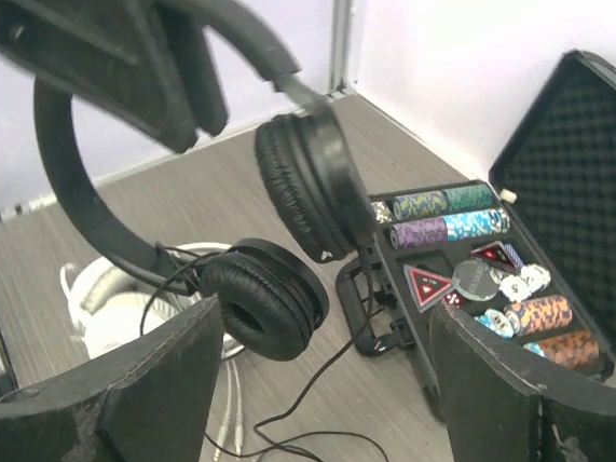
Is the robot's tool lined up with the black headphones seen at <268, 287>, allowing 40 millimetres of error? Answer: No.
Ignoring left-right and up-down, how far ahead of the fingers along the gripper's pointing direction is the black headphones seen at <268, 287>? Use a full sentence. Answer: The approach depth from the fingertips to the black headphones seen at <268, 287> is about 48 millimetres.
